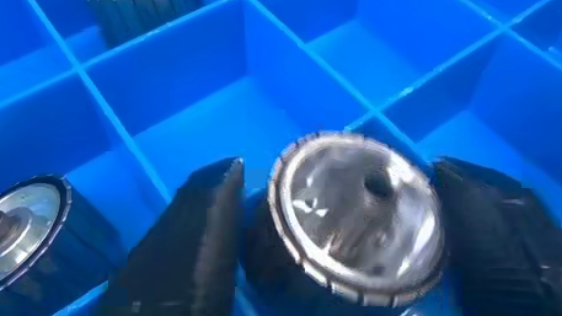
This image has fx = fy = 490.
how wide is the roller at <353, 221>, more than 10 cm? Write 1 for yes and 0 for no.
0
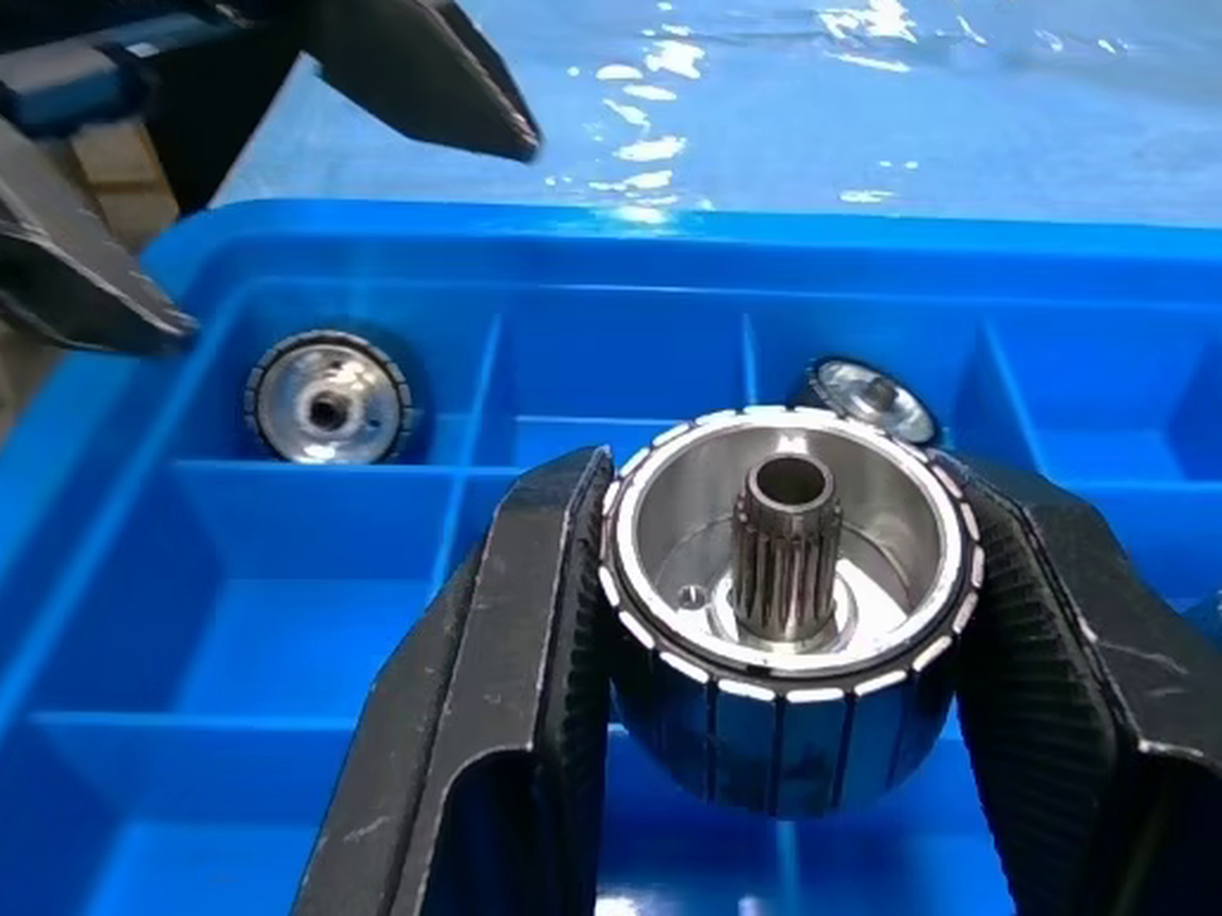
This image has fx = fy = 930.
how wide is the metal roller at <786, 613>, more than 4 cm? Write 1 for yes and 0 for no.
0
